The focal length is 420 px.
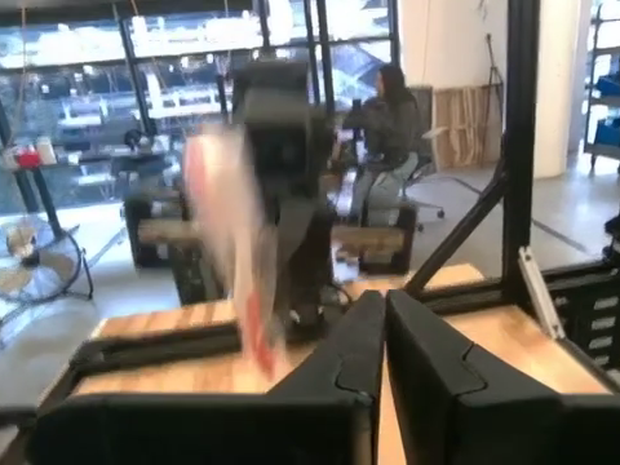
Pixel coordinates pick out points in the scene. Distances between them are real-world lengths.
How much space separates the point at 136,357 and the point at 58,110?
13.505 ft

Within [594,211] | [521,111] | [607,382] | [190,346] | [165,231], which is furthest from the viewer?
[594,211]

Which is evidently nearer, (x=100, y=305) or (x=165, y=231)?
(x=165, y=231)

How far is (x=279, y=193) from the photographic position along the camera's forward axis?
0.921 feet

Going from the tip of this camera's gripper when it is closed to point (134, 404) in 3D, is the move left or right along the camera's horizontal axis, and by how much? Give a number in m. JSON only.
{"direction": "left", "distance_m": 0.035}

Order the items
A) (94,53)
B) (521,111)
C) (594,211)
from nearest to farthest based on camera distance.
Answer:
(521,111) → (594,211) → (94,53)

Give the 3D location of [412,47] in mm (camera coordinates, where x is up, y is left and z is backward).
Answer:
(1938, -1077, -4290)

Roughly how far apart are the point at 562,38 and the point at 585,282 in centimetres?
408.4

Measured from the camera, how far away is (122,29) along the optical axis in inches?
153.62

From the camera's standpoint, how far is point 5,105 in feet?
13.22

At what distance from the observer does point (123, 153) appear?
409.2 cm

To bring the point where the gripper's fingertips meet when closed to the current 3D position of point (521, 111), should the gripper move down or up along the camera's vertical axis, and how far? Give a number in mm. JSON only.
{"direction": "up", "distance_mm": 203}

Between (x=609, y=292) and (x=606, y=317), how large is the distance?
0.05 metres

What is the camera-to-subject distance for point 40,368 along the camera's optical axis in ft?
7.51

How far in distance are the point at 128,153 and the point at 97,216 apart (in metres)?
0.70

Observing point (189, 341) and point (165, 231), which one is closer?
point (165, 231)

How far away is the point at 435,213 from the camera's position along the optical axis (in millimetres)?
3705

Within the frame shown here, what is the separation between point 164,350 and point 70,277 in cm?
271.8

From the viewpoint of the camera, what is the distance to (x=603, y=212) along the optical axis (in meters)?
3.32

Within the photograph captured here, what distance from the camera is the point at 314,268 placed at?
267 mm

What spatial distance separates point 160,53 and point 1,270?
225.2 cm

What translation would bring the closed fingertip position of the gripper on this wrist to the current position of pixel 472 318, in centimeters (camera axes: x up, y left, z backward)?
(-12.8, -25.8, -58.6)

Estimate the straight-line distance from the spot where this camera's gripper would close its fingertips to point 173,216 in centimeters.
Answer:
20.5

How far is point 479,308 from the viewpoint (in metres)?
0.71

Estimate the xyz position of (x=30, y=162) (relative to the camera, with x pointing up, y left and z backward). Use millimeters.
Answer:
(607, 2400, -3834)

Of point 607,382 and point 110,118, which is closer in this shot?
point 607,382

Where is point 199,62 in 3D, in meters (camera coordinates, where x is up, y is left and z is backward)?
(1.576, 1.013, -3.995)
